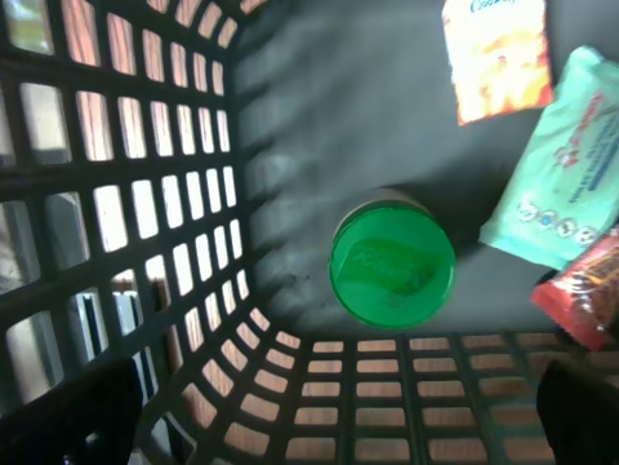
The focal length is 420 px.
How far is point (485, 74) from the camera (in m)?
0.26
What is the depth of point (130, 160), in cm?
17.7
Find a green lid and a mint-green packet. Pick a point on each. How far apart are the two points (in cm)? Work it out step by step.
Green lid: at (393, 256), depth: about 21.0 cm
Mint-green packet: at (609, 116), depth: about 25.2 cm
Gap across the image: about 16.0 cm
Depth gap = 25.2 - 21.0 = 4.2 cm
Straight-line distance = sqrt(gap across the image^2 + depth gap^2) = sqrt(16.0^2 + 4.2^2) = 16.5 cm
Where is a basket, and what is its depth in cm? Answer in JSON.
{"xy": [119, 207], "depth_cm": 17.1}
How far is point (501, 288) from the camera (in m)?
0.30
